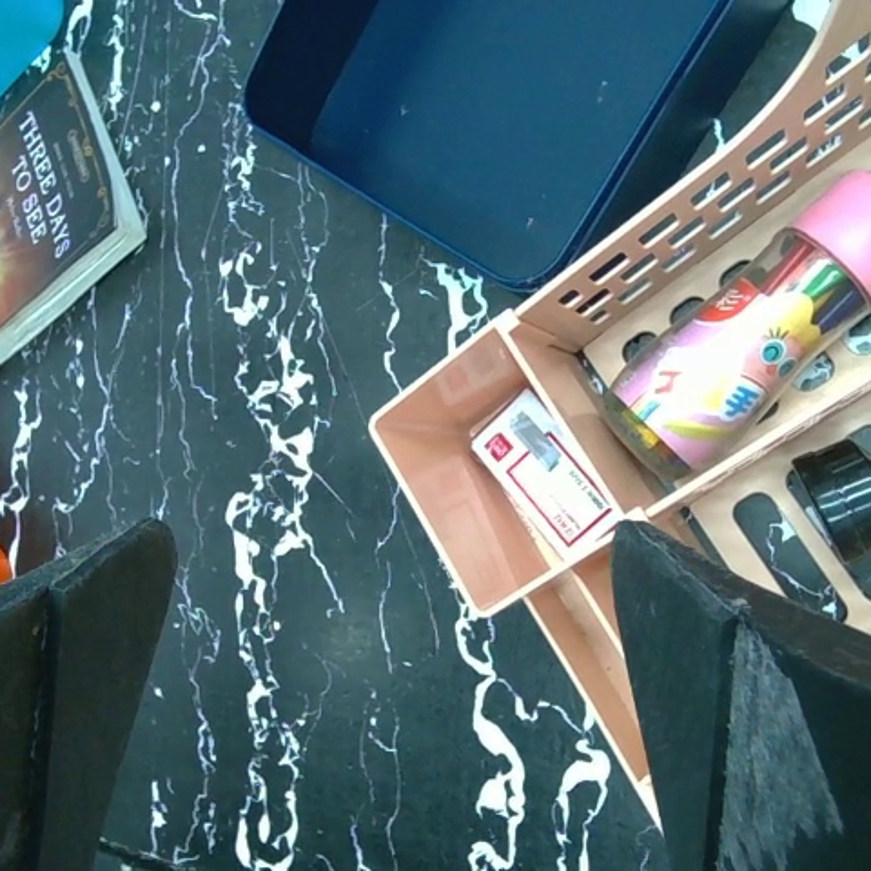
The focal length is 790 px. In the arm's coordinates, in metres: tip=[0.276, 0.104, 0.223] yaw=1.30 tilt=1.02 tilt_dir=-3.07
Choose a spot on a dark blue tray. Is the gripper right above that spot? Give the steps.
Dark blue tray: at (508, 117)
Going straight down, the gripper lands at: (640, 508)
Error right in the image ≈ -0.054 m
Error up in the image ≈ 0.181 m
Image right, in the arm's axes = (cos(yaw), sin(yaw)) = (cos(1.30), sin(1.30)) = (0.267, 0.964)
Image up, in the arm's axes = (-sin(yaw), cos(yaw)) = (-0.964, 0.267)
Move = error right · image right + error up · image up = -0.054 · (0.267, 0.964) + 0.181 · (-0.964, 0.267) = (-0.189, -0.004) m
Target = tip + move = (0.276, 0.104) + (-0.189, -0.004) = (0.087, 0.100) m
Distance to move = √((-0.189)² + (-0.004)²) = 0.189 m
Lined up (within 0.02 m)? 0.189 ≥ 0.02, so no
